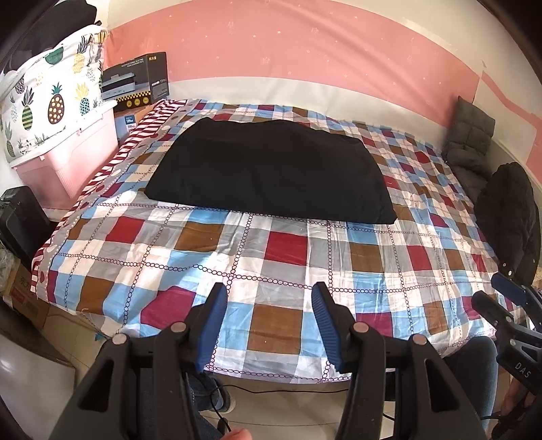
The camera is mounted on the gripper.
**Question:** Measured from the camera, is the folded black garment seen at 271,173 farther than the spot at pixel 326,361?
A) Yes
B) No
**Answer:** A)

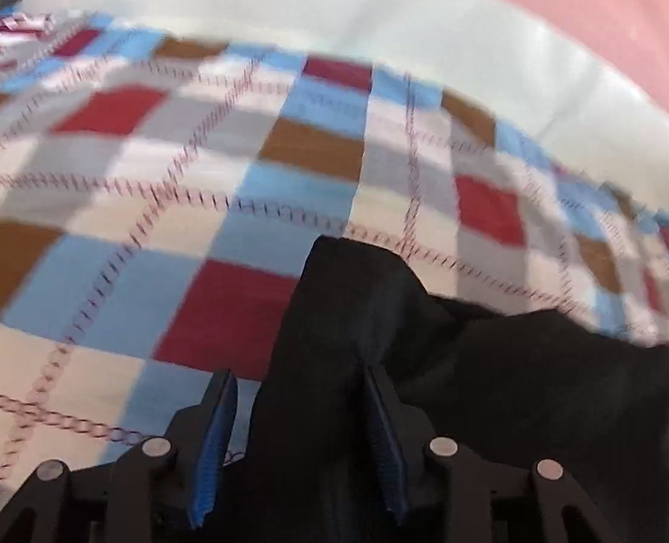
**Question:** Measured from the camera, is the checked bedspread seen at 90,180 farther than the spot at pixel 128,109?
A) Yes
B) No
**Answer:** B)

